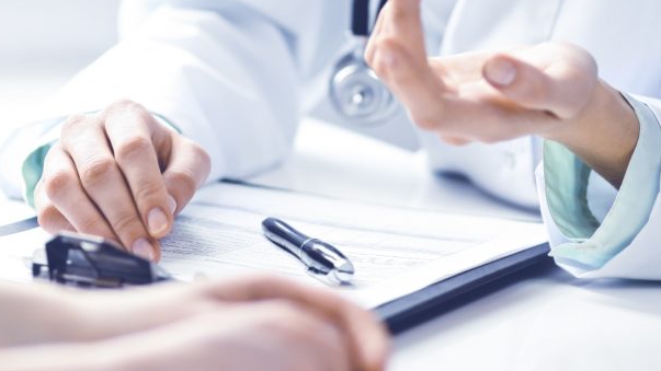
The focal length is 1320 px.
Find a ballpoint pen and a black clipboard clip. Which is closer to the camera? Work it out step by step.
Ballpoint pen: pixel (309, 252), depth: about 71.0 cm
Black clipboard clip: pixel (91, 264), depth: about 61.4 cm
Depths: 61.4 < 71.0
Closer: black clipboard clip
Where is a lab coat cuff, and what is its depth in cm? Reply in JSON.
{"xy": [573, 201], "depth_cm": 79.0}
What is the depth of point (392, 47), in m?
0.64
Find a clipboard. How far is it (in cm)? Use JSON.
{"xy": [388, 310], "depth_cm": 63.6}
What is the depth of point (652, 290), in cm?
74.3
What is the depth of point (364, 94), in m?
1.14
